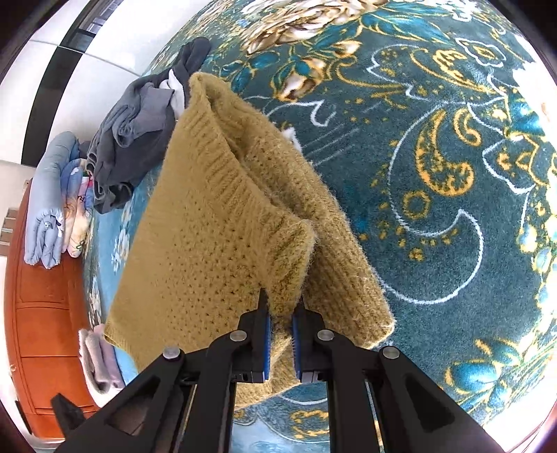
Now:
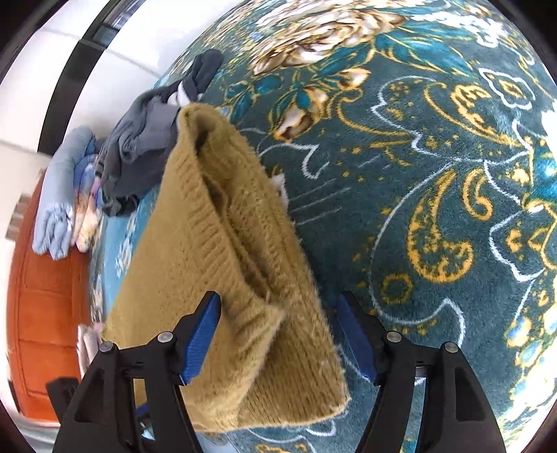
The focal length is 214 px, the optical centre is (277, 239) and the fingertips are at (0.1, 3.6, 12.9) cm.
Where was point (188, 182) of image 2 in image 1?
[205, 136]
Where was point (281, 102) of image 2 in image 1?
[281, 72]
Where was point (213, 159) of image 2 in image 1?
[222, 122]
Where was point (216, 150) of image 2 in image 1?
[223, 114]
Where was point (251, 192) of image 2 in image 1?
[267, 140]
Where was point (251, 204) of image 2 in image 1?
[269, 149]
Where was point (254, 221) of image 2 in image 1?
[274, 163]
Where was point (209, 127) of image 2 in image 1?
[215, 95]
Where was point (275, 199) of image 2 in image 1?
[291, 145]
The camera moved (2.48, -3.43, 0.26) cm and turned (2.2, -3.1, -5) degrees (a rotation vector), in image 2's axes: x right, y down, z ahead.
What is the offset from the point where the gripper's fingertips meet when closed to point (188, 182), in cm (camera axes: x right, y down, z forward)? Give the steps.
Match in image 1: (205, 136)
Lens distortion: too large to triangulate
Estimated depth ≈ 13.8 cm
Right of the camera ≈ -6.3 cm
Down from the camera ≈ -4.1 cm
Offset = (right, down, depth) - fingertips = (-6.3, -4.1, 13.8) - (0.1, 3.6, 12.9) = (-6.4, -7.7, 0.9) cm
Between the fingers? no
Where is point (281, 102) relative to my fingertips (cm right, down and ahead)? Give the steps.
Match in image 1: (281, 72)
Lens distortion: too large to triangulate
Estimated depth ≈ 17.6 cm
Right of the camera ≈ 0.4 cm
Down from the camera ≈ -13.2 cm
Offset = (right, down, depth) - fingertips = (0.4, -13.2, 17.6) - (0.1, 3.6, 12.9) = (0.3, -16.8, 4.7) cm
Between the fingers? no
